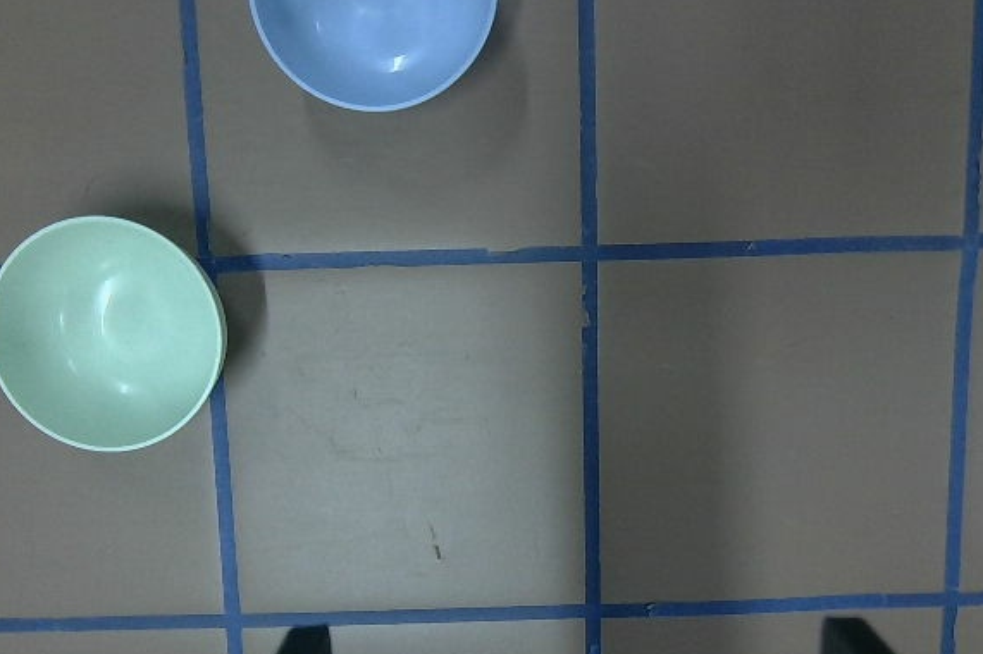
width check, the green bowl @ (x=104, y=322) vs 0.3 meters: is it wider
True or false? False
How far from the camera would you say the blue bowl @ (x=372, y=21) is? Approx. 0.478 meters
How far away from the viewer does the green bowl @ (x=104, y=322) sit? Approx. 0.505 meters
